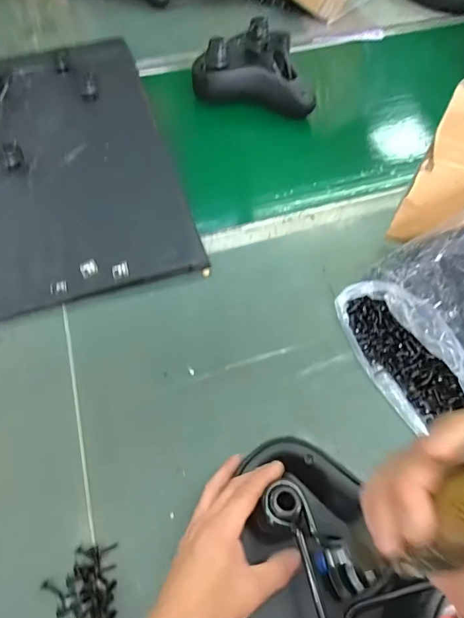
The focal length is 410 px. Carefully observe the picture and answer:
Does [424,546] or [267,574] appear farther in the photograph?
[267,574]

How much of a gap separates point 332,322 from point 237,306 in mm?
133

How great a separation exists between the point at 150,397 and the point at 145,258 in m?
0.210

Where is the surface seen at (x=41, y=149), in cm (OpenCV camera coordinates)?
(-34.7, -29.2, 74.5)

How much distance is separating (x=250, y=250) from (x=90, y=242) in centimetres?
24.0

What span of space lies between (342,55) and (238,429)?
1.057 metres

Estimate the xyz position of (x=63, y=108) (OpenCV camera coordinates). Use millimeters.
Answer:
(-332, -395, 804)

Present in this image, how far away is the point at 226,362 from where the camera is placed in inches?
21.15

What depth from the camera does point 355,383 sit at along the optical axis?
515 millimetres

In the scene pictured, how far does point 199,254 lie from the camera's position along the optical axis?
60.9 centimetres

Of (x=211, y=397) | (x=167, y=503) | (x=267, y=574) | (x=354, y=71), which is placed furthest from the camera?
(x=354, y=71)

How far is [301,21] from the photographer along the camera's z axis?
3.360 feet

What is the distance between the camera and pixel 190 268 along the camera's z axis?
602 millimetres

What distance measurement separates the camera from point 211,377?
0.527m

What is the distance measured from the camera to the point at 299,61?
1077mm

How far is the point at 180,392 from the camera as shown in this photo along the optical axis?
515 mm

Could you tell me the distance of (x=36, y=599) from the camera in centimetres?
40.2

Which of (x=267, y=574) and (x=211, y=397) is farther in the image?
(x=211, y=397)

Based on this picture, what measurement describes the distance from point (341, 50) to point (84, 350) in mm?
1048

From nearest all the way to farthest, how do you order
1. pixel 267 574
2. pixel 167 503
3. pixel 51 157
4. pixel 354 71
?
pixel 267 574 → pixel 167 503 → pixel 51 157 → pixel 354 71

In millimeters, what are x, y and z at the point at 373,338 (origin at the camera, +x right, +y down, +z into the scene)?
(187, 39, 542)

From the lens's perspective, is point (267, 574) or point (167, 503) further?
point (167, 503)

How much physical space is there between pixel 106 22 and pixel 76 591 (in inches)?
47.11
